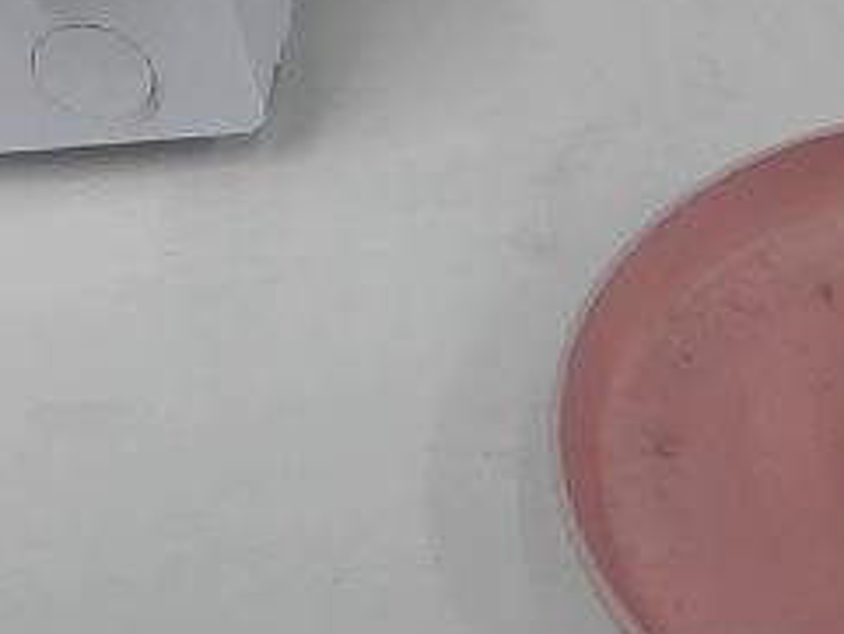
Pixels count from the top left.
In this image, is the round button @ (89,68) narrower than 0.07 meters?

yes

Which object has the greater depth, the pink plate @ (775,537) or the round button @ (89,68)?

the round button

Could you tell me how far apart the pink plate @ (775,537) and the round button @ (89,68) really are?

0.240 meters

